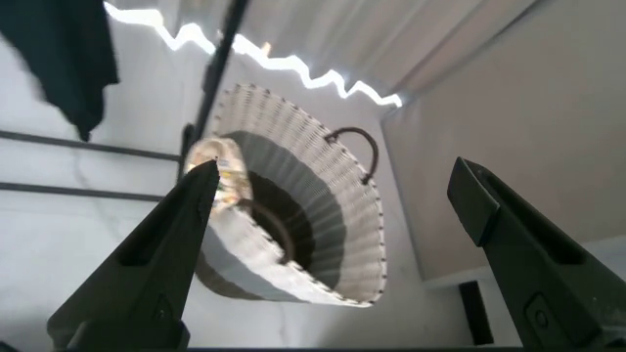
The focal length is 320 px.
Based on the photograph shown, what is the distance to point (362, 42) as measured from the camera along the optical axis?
1.31 m

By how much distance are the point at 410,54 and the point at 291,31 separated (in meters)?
0.52

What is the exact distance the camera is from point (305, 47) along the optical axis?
4.353ft

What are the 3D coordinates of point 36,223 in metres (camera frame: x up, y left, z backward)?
(-0.119, 0.690, -0.786)

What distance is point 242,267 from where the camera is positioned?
2.216 ft

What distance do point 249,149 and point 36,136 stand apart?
0.59 metres

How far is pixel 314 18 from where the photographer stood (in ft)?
3.92

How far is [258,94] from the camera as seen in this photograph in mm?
736

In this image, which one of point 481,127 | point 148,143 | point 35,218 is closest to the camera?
point 35,218

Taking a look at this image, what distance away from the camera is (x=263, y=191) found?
98.0cm

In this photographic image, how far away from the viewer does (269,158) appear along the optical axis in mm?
900

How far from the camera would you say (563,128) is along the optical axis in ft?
3.21

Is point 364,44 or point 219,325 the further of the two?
point 364,44

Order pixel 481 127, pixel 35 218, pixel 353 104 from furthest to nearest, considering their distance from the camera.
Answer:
pixel 353 104, pixel 481 127, pixel 35 218

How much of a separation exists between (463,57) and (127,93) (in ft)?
4.21

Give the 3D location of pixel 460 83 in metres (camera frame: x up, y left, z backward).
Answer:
(0.381, -0.612, -1.295)

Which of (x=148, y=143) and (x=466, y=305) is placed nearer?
(x=148, y=143)

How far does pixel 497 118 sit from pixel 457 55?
0.35m

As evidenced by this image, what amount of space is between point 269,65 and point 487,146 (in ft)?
3.03

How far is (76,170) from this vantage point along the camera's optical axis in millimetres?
875

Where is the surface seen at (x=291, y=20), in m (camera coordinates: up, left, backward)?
(0.591, 0.072, -1.193)

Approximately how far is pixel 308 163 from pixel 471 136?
73.1 centimetres
